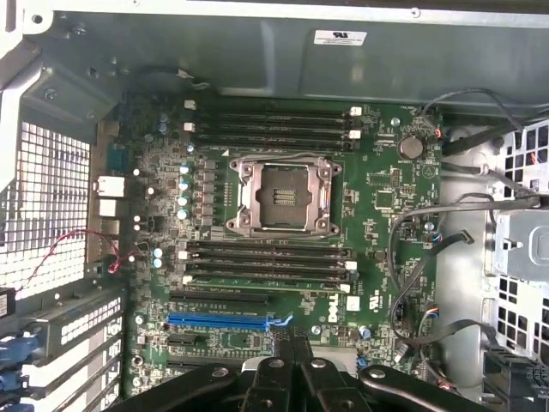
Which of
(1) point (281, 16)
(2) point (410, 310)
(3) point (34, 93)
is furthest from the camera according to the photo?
(2) point (410, 310)

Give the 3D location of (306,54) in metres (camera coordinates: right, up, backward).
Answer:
(0.022, 0.105, -0.228)

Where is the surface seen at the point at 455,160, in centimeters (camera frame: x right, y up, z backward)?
(17.7, 4.8, -32.8)

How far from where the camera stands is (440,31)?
181 millimetres

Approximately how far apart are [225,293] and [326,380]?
0.741 feet

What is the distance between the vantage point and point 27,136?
0.690ft

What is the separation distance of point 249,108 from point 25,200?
0.19 meters

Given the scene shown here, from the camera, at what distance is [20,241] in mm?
209

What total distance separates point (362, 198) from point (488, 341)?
0.596 ft

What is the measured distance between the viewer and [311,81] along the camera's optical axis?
0.904 feet

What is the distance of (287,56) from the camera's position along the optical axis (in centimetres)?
23.3

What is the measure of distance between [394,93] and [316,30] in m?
0.12

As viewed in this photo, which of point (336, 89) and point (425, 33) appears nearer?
point (425, 33)

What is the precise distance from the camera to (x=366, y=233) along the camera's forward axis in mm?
313

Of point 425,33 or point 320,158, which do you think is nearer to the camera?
point 425,33

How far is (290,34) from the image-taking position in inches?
8.01

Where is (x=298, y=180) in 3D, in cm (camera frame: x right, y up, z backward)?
(2.3, 2.7, -31.3)

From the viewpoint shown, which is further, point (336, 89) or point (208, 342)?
point (208, 342)

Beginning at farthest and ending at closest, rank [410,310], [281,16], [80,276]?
[410,310]
[80,276]
[281,16]

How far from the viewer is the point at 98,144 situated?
0.960 feet

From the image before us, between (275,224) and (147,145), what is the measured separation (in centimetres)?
14.2

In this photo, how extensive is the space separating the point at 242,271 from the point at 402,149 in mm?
185

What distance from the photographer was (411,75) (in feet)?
0.84
